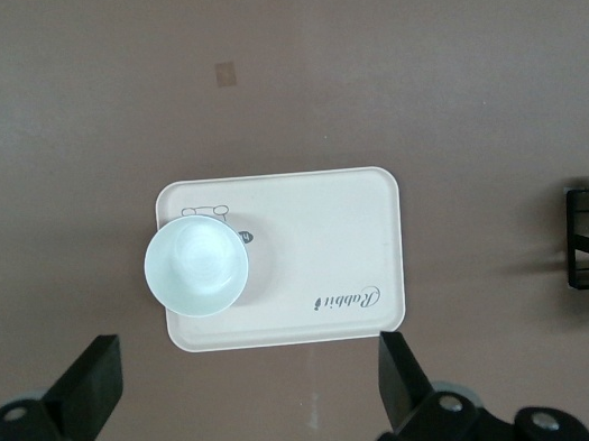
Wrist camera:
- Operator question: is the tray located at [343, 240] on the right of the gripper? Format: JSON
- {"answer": true}
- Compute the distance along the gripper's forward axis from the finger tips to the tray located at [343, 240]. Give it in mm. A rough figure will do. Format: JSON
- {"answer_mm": 392}
